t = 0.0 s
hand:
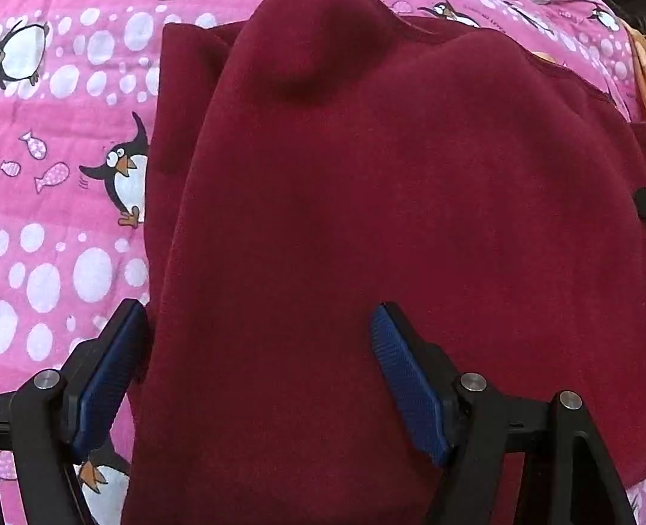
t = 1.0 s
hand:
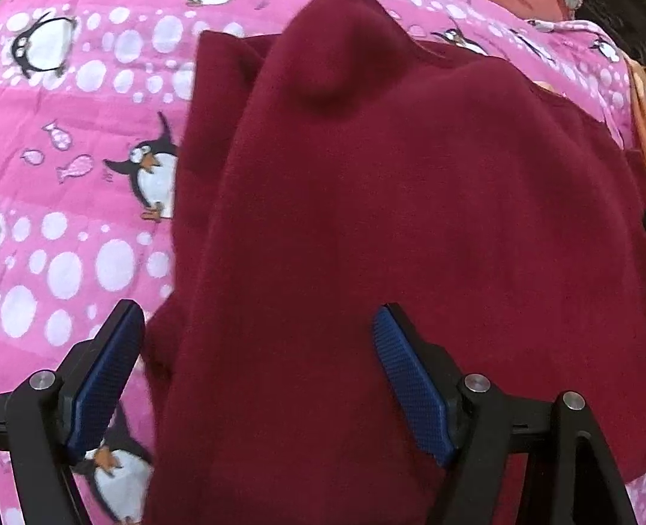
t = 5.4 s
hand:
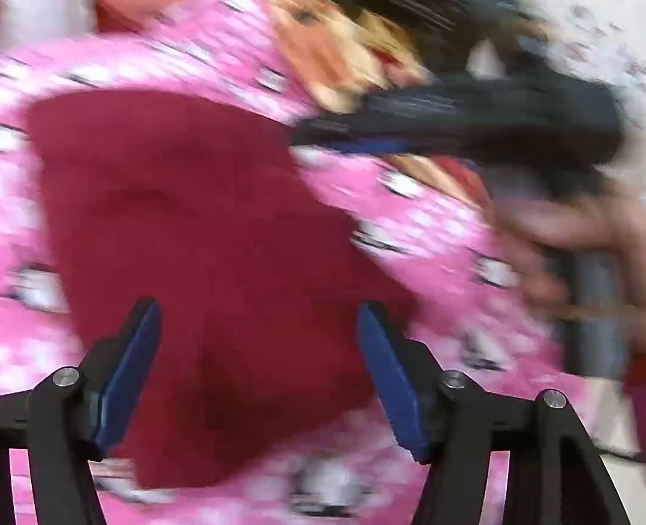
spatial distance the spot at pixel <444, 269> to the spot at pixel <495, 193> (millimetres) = 184
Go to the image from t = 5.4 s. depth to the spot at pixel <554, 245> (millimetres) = 154
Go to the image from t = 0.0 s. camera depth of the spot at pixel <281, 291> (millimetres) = 108
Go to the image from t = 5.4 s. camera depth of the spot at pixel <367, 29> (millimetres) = 550
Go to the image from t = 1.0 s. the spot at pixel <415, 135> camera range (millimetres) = 150
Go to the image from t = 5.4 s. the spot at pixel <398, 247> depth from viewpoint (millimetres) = 335
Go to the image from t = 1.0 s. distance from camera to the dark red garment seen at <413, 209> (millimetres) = 141
